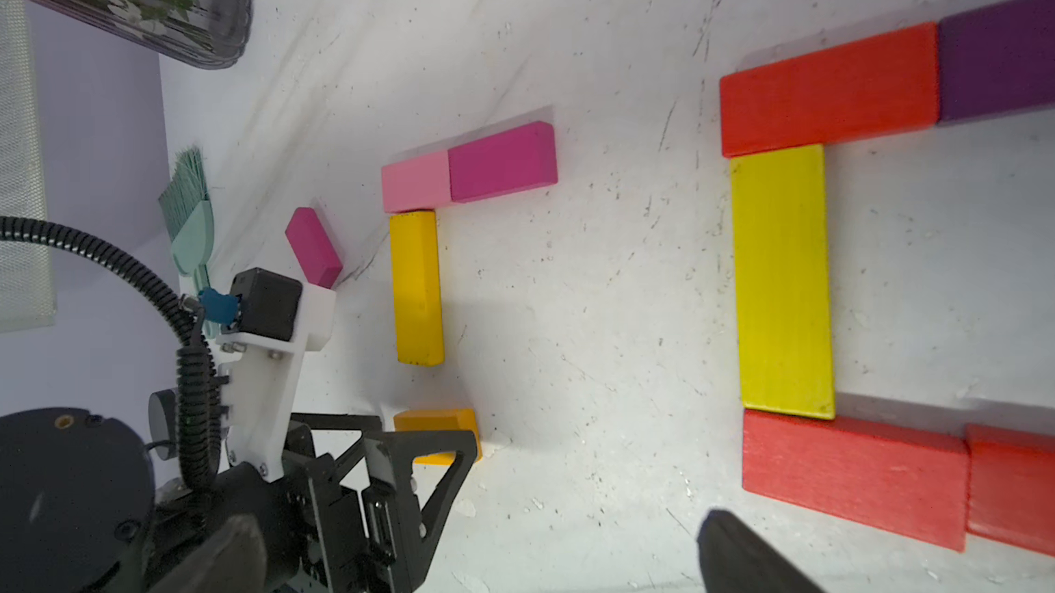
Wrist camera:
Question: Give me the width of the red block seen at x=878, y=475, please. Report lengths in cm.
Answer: 3.2 centimetres

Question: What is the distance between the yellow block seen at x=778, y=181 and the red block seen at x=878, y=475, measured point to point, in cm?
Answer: 9.8 centimetres

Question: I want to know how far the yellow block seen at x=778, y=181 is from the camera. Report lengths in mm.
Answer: 166 millimetres

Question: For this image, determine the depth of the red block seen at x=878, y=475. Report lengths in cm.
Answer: 15.2 centimetres

